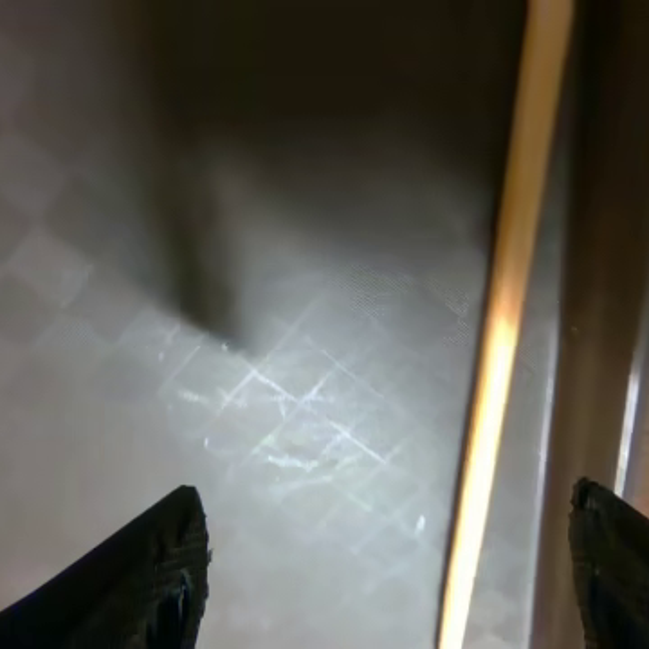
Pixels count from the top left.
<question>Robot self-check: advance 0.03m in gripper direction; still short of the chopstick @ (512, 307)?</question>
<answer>yes</answer>
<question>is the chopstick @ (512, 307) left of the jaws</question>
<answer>no</answer>
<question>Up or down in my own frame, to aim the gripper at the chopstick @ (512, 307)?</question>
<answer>up</answer>
